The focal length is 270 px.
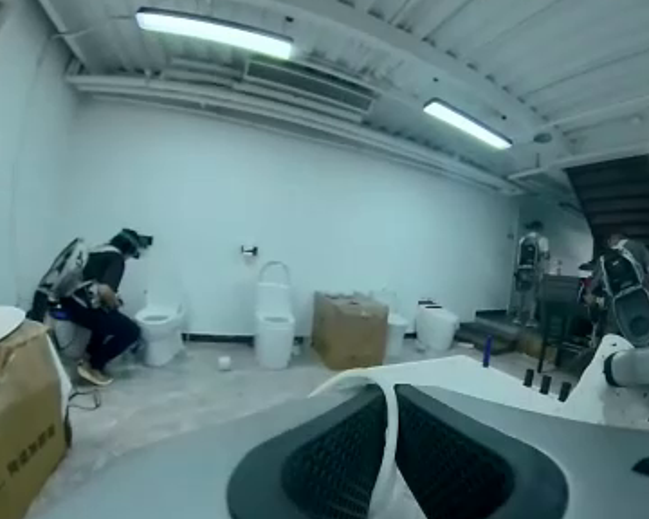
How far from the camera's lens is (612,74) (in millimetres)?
1260

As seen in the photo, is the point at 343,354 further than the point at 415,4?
Yes

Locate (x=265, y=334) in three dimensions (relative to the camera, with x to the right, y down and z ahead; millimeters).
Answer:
(-578, 721, 2655)

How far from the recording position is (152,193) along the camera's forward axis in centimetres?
294.8

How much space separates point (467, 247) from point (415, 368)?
138.34 inches

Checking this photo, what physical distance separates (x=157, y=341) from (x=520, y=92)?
4304 millimetres

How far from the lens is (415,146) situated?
3.326 metres

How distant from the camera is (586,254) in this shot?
440.7cm

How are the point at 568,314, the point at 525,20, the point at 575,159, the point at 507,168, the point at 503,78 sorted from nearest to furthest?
the point at 525,20
the point at 503,78
the point at 568,314
the point at 575,159
the point at 507,168

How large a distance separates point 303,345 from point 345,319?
955 millimetres

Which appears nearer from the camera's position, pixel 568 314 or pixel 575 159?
pixel 568 314

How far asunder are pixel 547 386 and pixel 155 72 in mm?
4417

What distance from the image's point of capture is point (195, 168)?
3067mm

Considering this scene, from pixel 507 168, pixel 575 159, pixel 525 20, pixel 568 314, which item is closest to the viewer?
pixel 525 20

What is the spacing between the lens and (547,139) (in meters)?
2.157

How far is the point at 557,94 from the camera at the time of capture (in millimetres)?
1847

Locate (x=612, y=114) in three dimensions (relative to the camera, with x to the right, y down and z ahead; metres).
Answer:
(3.097, -1.660, 1.748)

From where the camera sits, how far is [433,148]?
3.758 meters

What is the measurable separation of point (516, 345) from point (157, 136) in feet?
17.888

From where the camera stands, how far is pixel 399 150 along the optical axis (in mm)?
3373

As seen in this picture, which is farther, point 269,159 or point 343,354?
point 269,159

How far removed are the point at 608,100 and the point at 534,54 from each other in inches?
41.59

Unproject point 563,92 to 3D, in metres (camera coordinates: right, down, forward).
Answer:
(2.289, -1.705, 1.783)
